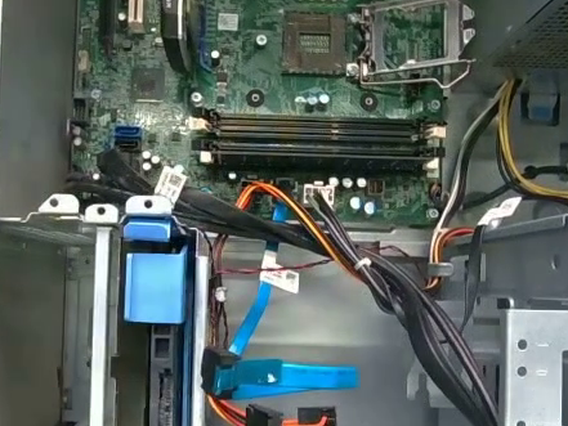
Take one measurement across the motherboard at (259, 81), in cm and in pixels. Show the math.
True size ≈ 24.1 cm
Edge pixels: (77, 71), (444, 93)
Size in pixels = sqrt((444 - 77)^2 + (93 - 71)^2) = 368 px
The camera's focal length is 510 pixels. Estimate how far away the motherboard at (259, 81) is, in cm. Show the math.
Depth = focal length * true size / size in pixels = 510 * 24.1 / 368 = 33.4 cm
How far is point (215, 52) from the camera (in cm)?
32.6
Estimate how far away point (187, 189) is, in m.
0.267
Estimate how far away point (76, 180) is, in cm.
31.6
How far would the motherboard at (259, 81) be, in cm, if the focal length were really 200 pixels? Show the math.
Depth = focal length * true size / size in pixels = 200 * 24.1 / 368 = 13.1 cm
